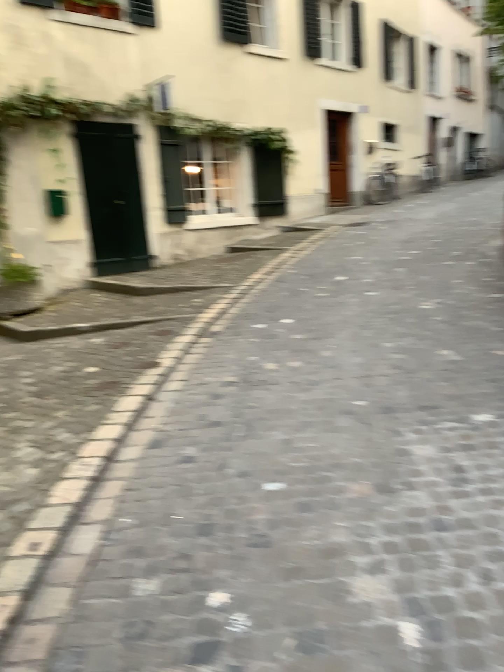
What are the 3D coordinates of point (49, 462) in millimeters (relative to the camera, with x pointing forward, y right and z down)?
(3002, -1083, 682)

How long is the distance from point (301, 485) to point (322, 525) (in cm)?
32

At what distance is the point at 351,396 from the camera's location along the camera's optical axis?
3.47 metres

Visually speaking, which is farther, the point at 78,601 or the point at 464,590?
the point at 78,601

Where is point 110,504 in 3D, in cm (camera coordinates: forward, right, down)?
(255, -65, 77)

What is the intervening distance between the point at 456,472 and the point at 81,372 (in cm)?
300

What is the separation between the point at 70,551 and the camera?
224cm

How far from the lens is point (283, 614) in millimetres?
1793

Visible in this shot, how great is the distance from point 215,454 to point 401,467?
95cm

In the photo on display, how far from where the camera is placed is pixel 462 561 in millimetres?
1935

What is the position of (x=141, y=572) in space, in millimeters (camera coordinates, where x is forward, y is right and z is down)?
(2072, -409, 876)

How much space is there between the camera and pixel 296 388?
3.71 metres

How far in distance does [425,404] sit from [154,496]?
5.30 ft

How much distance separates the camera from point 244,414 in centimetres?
340

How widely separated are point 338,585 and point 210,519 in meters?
0.66

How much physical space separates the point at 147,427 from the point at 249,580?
1.54 meters

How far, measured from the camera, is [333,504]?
236 centimetres

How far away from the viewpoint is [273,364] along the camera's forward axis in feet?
13.8

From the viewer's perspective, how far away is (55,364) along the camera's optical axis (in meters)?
4.72
